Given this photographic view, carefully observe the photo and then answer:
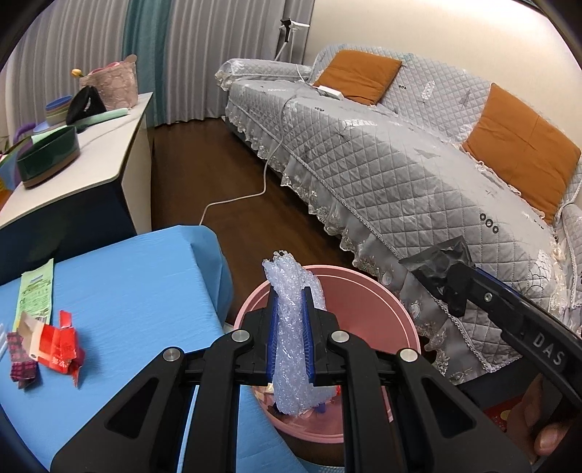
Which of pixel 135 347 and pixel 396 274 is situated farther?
pixel 396 274

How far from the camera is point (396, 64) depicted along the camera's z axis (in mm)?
868

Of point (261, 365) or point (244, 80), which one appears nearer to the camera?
point (261, 365)

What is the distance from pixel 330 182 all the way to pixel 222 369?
2.103 feet

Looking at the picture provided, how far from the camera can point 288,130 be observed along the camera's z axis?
771 mm

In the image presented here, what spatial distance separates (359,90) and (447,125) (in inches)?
20.04

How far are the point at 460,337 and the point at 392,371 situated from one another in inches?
19.55

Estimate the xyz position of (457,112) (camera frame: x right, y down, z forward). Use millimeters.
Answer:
(778, -586, 711)

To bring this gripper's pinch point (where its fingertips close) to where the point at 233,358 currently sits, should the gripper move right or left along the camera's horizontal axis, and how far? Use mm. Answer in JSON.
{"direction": "left", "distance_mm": 19}

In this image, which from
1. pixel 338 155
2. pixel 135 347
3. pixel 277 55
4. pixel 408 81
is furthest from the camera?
pixel 277 55

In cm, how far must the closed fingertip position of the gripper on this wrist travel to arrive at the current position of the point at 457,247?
12.7

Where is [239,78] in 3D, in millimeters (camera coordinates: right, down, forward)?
(-348, -1075, 1208)

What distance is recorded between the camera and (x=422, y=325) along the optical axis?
18.12 inches

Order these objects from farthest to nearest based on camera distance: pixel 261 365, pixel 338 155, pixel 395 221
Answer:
pixel 338 155, pixel 395 221, pixel 261 365

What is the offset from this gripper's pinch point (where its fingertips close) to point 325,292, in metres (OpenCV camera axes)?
(0.054, 0.053, 0.218)

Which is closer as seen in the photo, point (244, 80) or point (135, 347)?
point (135, 347)

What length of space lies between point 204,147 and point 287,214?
2.756 ft

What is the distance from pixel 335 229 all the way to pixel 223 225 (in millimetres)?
389

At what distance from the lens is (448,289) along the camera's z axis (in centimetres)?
12.2

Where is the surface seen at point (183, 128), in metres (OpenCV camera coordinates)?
(-0.906, -0.918, 1.572)

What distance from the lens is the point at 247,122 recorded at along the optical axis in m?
1.087

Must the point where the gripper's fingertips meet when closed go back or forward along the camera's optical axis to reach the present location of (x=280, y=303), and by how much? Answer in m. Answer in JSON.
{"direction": "back", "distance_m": 0.019}

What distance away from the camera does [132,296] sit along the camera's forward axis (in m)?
0.203

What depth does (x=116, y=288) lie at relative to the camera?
20.4 centimetres

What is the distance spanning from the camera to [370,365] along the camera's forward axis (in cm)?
6.0

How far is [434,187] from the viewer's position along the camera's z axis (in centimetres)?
37.9

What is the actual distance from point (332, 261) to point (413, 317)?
0.323 meters
